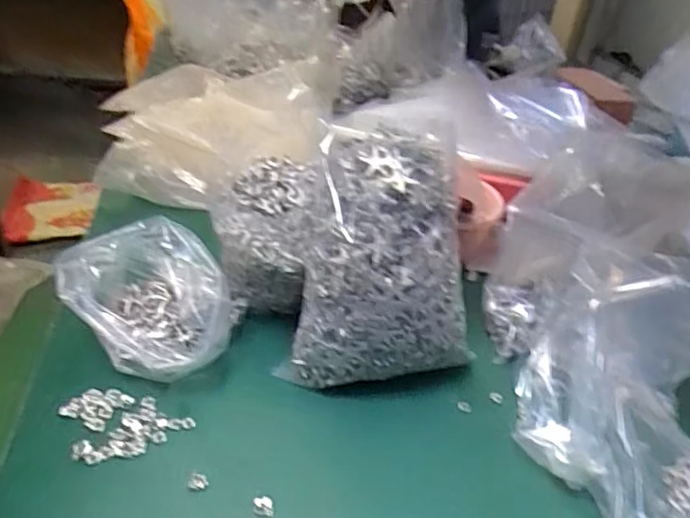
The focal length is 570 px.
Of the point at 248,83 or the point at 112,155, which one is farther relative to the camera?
the point at 248,83

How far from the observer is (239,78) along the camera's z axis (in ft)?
3.655

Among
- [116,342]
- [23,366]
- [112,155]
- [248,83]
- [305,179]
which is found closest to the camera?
[116,342]

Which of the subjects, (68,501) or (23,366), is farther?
(23,366)

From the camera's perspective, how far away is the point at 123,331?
1.688 feet

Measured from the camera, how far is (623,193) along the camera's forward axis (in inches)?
27.92

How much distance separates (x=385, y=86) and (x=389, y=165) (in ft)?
2.215

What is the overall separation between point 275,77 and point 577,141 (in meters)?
0.539

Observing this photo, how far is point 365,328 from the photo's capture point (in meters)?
0.485

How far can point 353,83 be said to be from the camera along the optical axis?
3.743 ft

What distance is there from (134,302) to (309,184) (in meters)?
0.207

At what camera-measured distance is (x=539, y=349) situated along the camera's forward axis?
53.8 centimetres

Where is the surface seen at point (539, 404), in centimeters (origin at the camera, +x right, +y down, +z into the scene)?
(17.7, 13.2, 51.0)

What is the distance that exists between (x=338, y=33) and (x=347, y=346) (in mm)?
963

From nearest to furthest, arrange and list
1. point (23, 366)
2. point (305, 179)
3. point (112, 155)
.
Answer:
1. point (305, 179)
2. point (112, 155)
3. point (23, 366)

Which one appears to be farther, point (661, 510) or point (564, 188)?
point (564, 188)

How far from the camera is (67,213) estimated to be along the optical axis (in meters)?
2.016

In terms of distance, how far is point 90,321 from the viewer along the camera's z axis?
51.0 centimetres

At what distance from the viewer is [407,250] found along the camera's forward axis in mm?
467

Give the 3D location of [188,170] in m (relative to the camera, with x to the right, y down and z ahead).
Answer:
(-0.209, -0.118, 0.780)

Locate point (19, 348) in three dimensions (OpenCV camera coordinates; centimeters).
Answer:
(-82.3, 22.6, 149.8)

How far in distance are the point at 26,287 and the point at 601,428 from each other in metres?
1.606

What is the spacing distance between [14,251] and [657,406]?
181.3 cm
